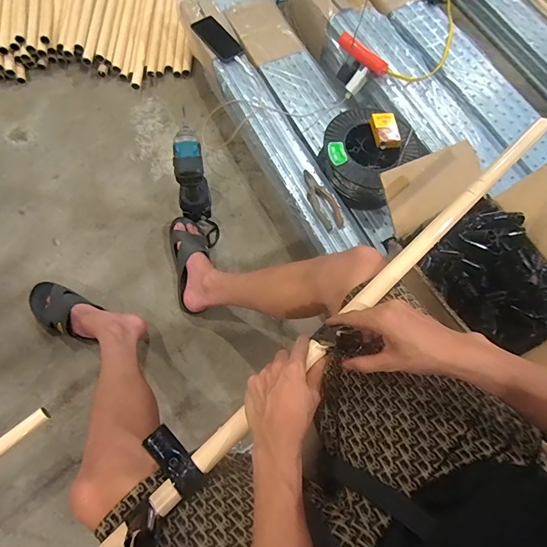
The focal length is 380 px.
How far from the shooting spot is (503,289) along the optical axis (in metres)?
0.763

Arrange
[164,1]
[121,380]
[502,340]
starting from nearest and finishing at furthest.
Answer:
[121,380] < [502,340] < [164,1]

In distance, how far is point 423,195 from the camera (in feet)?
2.574

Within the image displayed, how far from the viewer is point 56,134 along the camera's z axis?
1.096 meters

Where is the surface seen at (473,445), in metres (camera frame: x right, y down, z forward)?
(0.222, 0.192, 0.426)

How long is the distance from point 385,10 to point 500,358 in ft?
4.431

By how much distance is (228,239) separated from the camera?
1030mm

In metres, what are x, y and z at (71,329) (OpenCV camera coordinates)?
(-0.459, 0.127, 0.860)

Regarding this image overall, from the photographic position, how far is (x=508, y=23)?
130.9cm

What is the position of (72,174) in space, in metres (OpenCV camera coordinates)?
(-0.560, -0.275, 1.061)

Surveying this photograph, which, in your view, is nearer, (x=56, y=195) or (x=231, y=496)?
(x=231, y=496)

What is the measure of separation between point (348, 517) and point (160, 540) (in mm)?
207

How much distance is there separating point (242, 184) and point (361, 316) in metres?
0.743

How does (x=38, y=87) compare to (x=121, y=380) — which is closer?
(x=121, y=380)

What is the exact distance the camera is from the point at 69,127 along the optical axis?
111.0cm

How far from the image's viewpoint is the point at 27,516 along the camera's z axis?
0.762m

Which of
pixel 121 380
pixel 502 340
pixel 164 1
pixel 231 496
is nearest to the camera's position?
pixel 231 496

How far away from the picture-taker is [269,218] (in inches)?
41.86

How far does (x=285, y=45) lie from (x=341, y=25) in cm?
16.9

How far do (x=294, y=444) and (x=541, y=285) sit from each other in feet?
2.030

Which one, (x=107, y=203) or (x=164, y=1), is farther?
(x=164, y=1)

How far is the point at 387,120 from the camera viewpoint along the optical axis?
93.6cm

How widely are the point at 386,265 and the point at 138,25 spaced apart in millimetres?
1172
